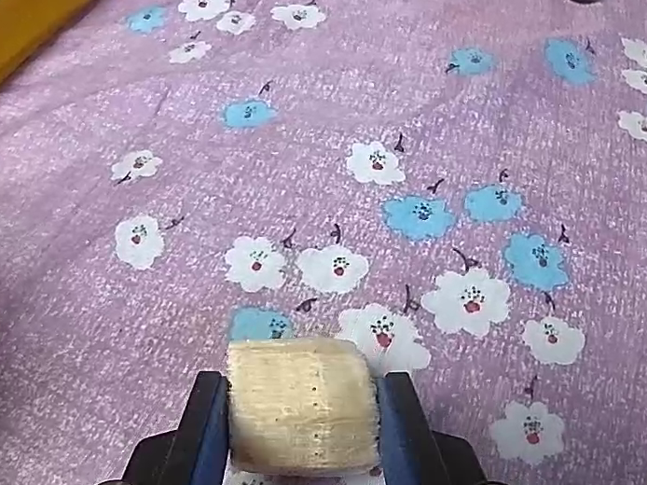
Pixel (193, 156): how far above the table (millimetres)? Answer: Its height is 0 millimetres.
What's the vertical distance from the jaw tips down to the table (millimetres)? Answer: I'd estimate 16 millimetres.
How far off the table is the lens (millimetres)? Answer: The camera is at 140 millimetres.
